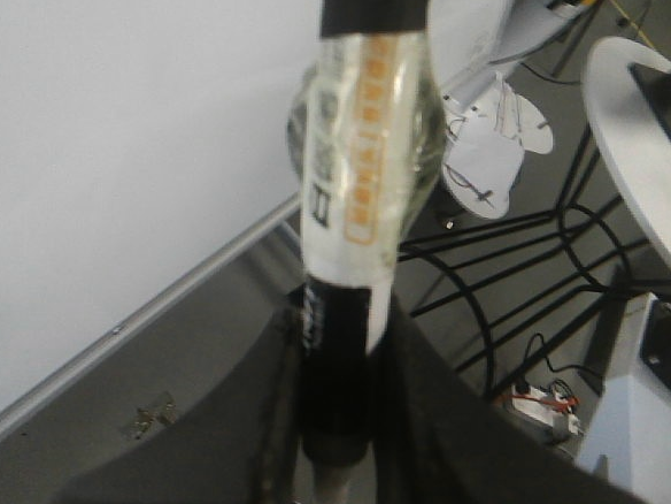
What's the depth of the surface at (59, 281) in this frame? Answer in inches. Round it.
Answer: approx. 11 inches
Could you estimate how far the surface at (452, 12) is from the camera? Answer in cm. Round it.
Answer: approx. 53 centimeters
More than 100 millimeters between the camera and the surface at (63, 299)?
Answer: yep
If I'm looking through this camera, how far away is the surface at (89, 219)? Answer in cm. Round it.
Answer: approx. 27 centimeters
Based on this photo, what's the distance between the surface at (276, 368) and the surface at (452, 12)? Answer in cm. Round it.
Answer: approx. 52 centimeters
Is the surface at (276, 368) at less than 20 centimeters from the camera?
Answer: yep
